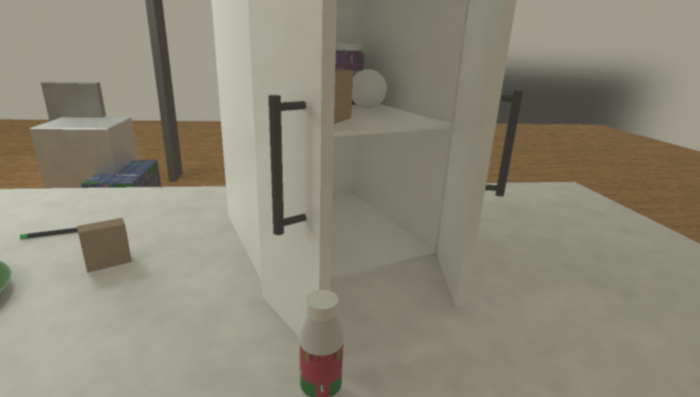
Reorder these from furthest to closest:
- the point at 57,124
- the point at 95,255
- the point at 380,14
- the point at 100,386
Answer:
1. the point at 57,124
2. the point at 380,14
3. the point at 95,255
4. the point at 100,386

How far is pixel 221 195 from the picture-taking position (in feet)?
3.000

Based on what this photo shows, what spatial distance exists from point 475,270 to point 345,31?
0.514 m

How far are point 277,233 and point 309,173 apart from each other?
0.067 metres

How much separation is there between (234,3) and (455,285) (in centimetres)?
48.1

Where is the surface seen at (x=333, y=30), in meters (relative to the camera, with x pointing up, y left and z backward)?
(0.140, 0.014, -0.333)

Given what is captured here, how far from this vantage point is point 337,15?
773mm

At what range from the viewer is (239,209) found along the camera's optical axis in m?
0.690

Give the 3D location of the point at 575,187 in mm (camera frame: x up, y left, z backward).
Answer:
(29, -596, -1064)

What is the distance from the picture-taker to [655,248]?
2.442 feet

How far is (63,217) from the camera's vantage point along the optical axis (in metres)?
0.777

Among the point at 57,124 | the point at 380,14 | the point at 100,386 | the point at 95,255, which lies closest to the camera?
the point at 100,386

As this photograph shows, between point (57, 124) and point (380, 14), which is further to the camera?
point (57, 124)

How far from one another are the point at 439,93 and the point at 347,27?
28.2cm

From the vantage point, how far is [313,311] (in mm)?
359

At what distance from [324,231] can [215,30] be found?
1.541 ft

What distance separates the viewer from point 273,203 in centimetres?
38.3

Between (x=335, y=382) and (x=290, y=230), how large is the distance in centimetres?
16.2

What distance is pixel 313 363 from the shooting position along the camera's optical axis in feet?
1.218

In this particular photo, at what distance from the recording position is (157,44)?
8.159 feet

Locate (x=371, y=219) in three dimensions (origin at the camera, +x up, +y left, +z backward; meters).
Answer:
(-0.042, -0.042, -0.807)

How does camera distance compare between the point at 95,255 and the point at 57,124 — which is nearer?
the point at 95,255

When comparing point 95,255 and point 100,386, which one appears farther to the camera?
point 95,255
